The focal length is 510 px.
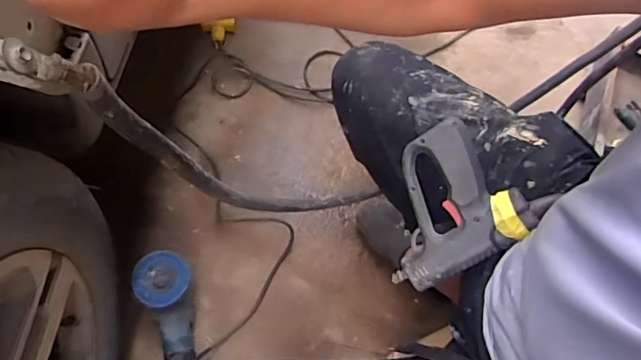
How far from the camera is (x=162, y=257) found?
89.4cm

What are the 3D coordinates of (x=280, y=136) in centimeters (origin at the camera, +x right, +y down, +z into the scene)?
(-9.2, -9.9, 116.9)

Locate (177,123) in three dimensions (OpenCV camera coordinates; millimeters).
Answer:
(-323, -128, 1154)

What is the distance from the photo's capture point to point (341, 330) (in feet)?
3.190

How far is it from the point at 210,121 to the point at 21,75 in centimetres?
82.4

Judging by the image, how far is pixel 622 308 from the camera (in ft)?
0.989

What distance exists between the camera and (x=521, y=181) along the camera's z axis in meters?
0.595

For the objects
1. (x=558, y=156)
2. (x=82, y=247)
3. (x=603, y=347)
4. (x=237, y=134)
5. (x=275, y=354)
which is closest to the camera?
(x=603, y=347)

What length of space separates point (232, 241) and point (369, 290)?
0.292m

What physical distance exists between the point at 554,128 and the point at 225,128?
0.752 meters

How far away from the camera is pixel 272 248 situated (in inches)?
40.90

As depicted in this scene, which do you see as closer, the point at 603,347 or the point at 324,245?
the point at 603,347

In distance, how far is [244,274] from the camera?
1.012 metres

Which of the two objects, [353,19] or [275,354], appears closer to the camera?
[353,19]

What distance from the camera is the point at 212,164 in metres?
1.122

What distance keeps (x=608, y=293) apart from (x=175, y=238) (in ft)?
2.768

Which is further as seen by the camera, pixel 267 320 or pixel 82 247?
pixel 267 320

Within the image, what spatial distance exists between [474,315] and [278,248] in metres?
0.539

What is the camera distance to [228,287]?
3.268ft

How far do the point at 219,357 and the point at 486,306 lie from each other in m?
0.546

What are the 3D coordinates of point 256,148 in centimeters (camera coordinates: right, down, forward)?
(-14.7, -7.2, 116.7)

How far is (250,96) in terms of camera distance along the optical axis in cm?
120.5

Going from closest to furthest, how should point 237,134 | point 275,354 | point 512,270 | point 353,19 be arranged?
point 353,19, point 512,270, point 275,354, point 237,134
